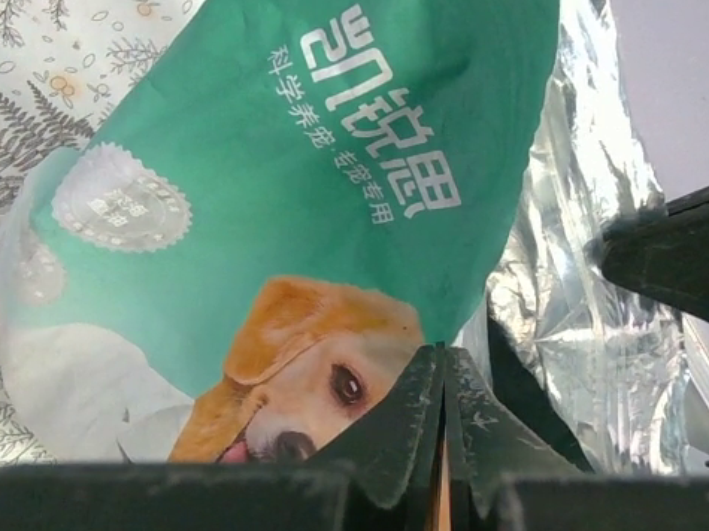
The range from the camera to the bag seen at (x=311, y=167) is 18 centimeters.
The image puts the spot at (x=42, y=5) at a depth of 43 centimeters.
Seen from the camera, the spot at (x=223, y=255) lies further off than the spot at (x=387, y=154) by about 4 centimeters.
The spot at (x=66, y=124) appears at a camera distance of 43 centimeters.
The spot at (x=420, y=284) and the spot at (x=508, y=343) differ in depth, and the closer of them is the spot at (x=508, y=343).
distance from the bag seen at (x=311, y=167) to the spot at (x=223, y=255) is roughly 5 centimeters
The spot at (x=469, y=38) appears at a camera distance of 14 centimeters.
